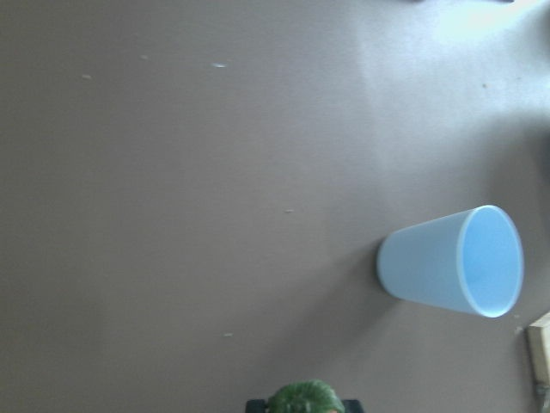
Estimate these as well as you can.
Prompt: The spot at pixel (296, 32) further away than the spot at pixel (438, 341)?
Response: nope

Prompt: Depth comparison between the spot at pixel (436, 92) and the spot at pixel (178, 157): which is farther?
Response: the spot at pixel (436, 92)

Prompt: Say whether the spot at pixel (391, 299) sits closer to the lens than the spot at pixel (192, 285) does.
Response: nope

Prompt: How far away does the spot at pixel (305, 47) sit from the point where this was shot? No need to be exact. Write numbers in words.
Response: thirty-one centimetres

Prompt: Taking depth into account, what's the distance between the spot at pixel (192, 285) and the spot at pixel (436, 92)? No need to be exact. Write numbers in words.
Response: thirty-two centimetres

